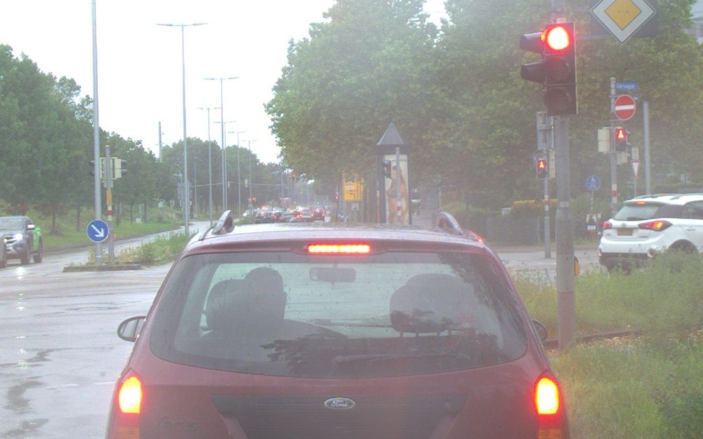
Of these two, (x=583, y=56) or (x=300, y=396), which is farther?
(x=583, y=56)

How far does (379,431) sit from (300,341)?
1.26ft

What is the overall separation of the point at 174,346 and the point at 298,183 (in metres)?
0.66

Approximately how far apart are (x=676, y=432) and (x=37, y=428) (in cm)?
523

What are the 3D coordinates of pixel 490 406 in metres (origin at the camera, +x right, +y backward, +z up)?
(0.44, -6.09, -0.59)

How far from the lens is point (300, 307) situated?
6161mm

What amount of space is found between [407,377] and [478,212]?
1.88 feet

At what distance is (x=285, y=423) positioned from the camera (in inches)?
240

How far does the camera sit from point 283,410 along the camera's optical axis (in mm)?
6095

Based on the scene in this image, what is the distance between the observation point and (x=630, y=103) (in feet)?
147

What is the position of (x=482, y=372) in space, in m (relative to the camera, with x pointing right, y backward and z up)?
(0.43, -6.23, -0.50)

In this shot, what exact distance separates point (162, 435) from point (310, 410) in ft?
1.57

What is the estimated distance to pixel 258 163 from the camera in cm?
612

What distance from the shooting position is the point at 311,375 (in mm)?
6118

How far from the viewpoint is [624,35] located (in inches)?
656

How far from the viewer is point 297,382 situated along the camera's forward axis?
6094 mm

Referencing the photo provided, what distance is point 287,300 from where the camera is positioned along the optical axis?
6.22 metres

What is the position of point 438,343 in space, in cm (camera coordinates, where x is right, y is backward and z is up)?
(28, -611, -39)

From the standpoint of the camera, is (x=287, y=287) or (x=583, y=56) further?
(x=583, y=56)

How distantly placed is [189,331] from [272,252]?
0.37 m
